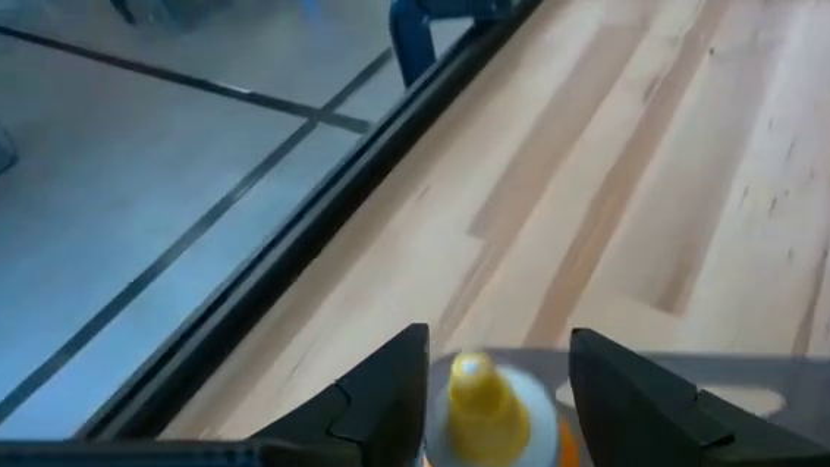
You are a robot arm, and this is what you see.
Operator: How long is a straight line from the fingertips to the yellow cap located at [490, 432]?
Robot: Measured at the fingertips, my distance to the yellow cap located at [490, 432] is 3.1 cm.
